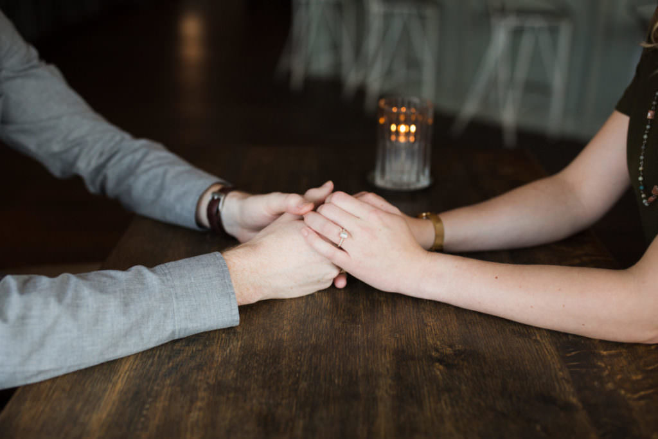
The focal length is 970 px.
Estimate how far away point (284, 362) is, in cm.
91.1
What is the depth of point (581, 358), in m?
0.929
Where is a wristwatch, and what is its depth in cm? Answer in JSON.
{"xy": [218, 209], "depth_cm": 116.5}
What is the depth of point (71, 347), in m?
0.905
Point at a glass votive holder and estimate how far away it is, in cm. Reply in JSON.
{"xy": [403, 143], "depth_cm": 131.4}
